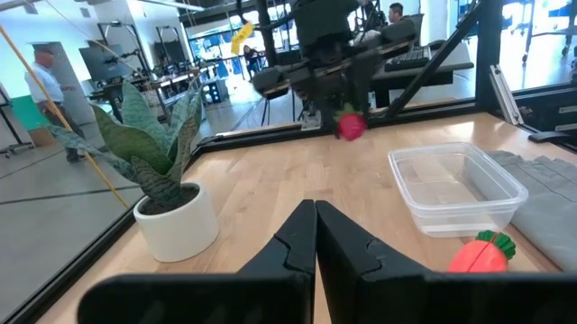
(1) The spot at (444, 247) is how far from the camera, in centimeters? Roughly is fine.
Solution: 32 centimeters
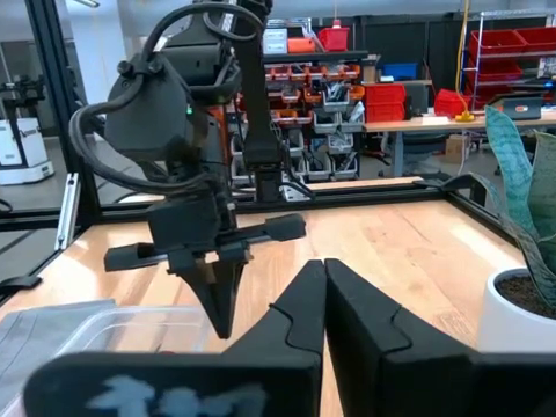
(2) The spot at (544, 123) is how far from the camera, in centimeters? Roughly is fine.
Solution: 220 centimeters
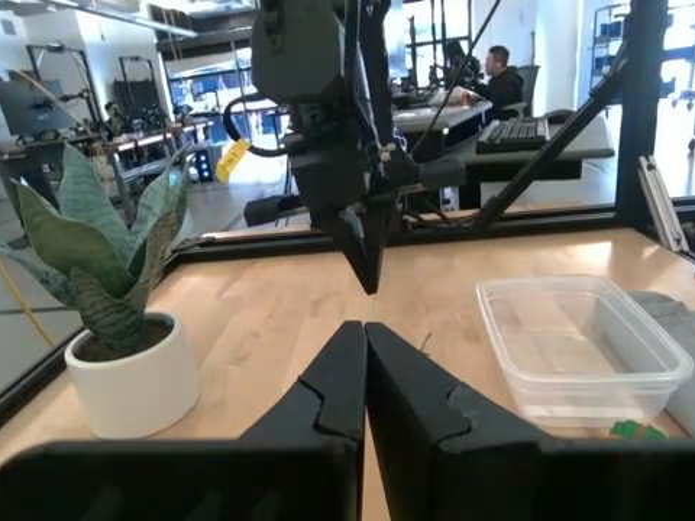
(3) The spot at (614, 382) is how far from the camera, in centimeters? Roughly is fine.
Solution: 31 centimeters
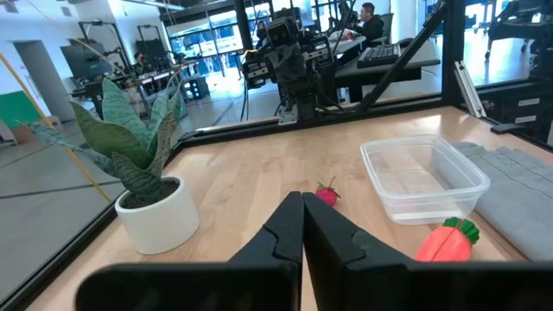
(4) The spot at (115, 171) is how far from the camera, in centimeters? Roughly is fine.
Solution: 34 centimeters
